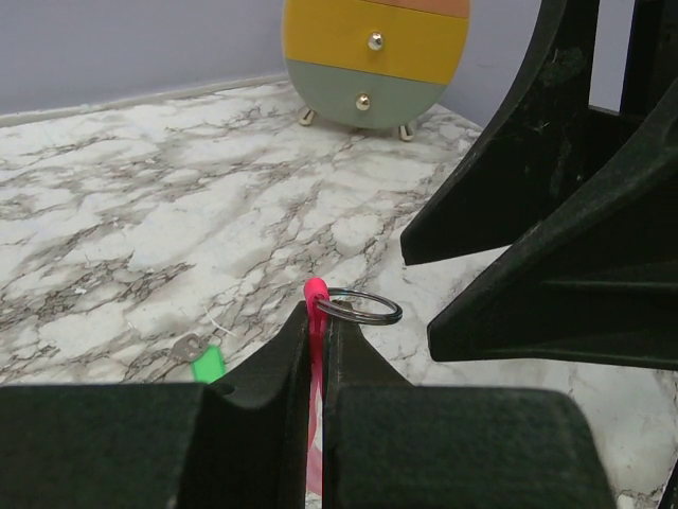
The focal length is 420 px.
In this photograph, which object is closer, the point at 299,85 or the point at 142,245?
the point at 142,245

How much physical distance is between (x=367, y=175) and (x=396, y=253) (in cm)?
14.9

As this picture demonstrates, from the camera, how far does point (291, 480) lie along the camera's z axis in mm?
69

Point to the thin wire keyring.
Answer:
(399, 311)

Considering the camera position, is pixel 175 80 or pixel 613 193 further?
pixel 175 80

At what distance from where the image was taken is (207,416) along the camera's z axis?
0.110 ft

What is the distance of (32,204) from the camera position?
0.40m

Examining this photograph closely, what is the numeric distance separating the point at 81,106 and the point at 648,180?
658 mm

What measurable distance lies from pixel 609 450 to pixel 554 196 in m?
0.25

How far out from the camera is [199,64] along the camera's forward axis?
0.65 meters

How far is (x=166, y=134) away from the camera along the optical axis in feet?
1.76

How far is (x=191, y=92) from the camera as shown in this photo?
633 millimetres

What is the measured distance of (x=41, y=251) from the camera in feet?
1.18

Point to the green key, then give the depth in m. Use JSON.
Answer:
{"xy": [209, 364], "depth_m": 0.303}

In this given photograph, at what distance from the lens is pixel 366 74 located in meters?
0.54

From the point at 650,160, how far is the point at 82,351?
13.51 inches

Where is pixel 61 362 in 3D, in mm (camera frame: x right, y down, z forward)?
(-199, 72, 291)

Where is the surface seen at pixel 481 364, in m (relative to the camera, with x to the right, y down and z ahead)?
(0.116, 0.087, 0.347)

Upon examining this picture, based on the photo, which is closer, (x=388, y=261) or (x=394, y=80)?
(x=388, y=261)
